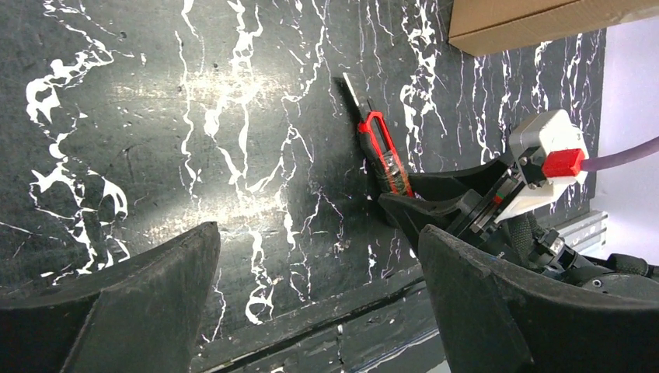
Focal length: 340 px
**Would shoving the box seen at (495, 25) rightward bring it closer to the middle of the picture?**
no

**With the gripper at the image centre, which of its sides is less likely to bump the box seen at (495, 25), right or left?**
left

